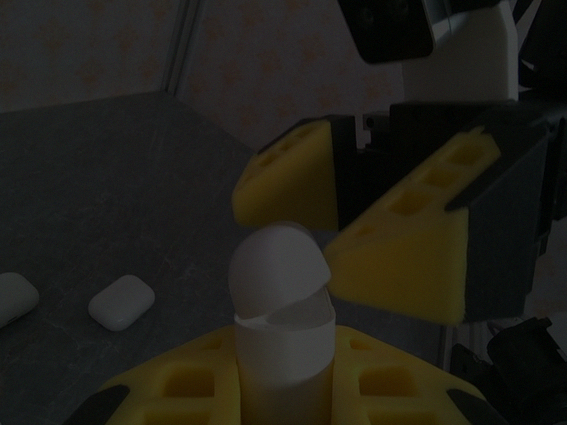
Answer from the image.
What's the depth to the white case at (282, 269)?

2.7 inches

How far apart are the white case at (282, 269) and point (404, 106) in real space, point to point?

4.6 inches

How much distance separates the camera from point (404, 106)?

6.1 inches

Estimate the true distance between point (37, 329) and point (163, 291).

4.7 inches

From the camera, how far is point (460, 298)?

3.7 inches

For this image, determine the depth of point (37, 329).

12.4 inches

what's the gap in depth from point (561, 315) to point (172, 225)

4.4 inches

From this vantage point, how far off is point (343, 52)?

25.7 inches

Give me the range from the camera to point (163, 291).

15.8 inches

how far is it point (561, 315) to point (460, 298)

15.0 inches

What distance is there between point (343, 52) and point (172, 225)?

17.2 inches

